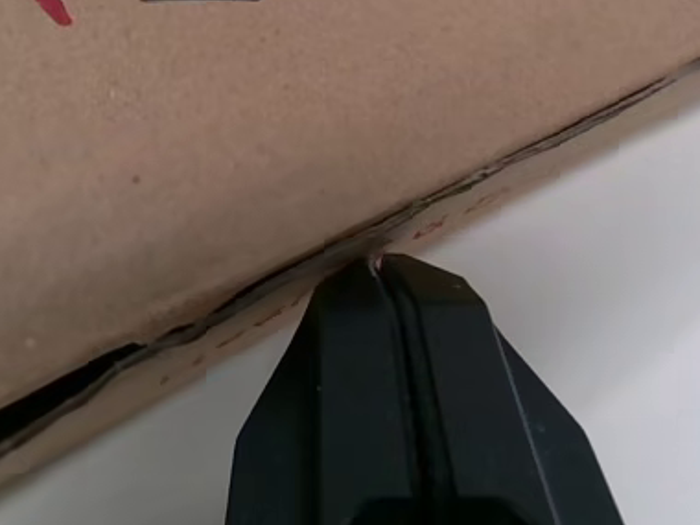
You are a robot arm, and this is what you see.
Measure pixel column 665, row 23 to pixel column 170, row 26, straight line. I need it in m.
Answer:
about 0.067 m
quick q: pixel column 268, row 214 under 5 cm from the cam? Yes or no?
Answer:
no
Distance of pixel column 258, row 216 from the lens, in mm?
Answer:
about 71 mm
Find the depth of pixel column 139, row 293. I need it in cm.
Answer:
about 6.6 cm
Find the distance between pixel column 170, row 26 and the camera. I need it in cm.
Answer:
about 7.3 cm
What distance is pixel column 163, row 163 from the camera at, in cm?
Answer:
about 6.9 cm
